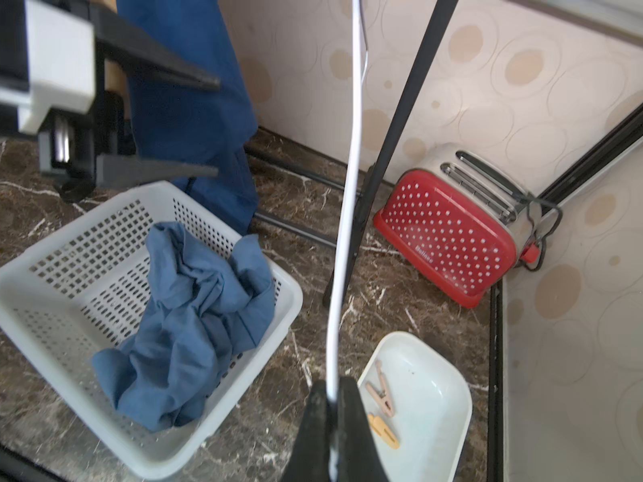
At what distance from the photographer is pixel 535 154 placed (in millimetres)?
559

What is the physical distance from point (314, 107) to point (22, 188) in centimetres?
63.1

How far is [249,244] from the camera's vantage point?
426 millimetres

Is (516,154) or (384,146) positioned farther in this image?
(516,154)

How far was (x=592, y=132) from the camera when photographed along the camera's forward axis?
49.2 centimetres

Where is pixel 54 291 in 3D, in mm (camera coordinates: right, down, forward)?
(-402, 72, 427)

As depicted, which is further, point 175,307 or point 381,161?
point 381,161

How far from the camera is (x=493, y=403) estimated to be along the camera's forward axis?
1.595 feet

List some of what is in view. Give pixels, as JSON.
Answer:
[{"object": "white hanger", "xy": [349, 175]}]

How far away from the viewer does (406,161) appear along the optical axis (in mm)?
701

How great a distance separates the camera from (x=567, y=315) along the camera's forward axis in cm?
46.0

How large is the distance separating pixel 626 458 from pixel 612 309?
18.3 cm

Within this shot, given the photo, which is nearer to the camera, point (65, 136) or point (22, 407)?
point (65, 136)

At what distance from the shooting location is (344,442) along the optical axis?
6.6cm

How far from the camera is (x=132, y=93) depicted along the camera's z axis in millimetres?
243

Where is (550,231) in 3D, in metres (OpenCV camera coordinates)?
(0.442, -0.018, 0.498)

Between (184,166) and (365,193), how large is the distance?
369 millimetres

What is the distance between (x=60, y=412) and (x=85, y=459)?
0.07 m
